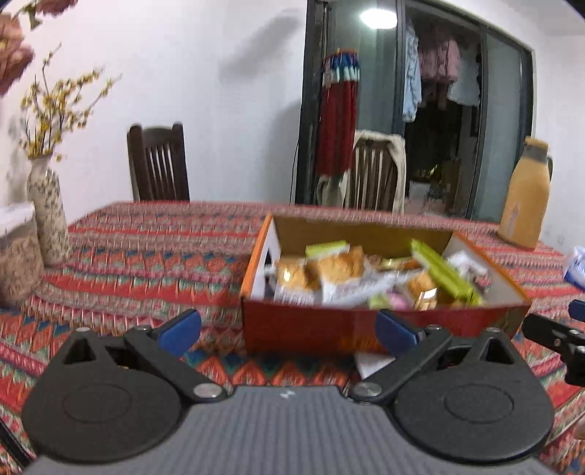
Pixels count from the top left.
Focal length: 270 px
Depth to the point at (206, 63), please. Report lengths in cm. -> Around 128 cm.
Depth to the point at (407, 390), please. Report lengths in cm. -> Around 6 cm.
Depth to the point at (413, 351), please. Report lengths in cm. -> Around 8 cm.
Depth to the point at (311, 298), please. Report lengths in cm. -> Around 24 cm.
